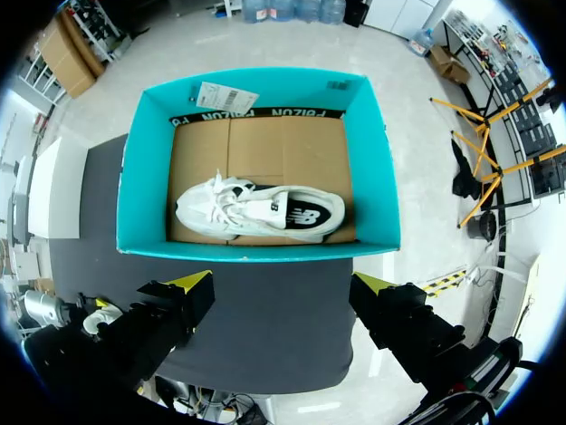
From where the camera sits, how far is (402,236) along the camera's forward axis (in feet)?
3.804

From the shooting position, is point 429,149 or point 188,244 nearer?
point 188,244

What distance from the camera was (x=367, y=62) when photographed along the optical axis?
1.309 meters

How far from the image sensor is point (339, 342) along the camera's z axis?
348 millimetres

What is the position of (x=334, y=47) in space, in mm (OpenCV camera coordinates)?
(511, -1620, 1318)

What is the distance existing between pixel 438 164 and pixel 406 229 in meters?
0.715

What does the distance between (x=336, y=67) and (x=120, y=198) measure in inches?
70.73

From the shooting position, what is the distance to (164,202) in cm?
34.5

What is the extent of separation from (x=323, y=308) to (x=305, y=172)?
0.281 metres

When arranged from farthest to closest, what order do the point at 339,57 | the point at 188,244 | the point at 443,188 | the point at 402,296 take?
the point at 339,57, the point at 443,188, the point at 188,244, the point at 402,296

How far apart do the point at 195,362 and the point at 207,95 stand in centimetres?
59.5

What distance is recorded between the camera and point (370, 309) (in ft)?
0.269

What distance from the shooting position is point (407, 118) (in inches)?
49.34

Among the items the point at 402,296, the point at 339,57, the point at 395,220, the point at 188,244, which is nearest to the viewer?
the point at 402,296

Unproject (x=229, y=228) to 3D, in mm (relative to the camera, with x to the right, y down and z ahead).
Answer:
(-81, 25, 282)

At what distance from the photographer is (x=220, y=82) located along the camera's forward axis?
25.7 centimetres

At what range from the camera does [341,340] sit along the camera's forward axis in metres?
0.348

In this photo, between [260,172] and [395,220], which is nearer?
[395,220]

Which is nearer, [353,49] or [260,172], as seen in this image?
[260,172]

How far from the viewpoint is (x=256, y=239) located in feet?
1.175

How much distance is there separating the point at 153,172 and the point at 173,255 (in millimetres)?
196

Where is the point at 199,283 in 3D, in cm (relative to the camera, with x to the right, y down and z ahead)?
(-4.3, 3.7, 8.8)

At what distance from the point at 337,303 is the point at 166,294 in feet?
1.210
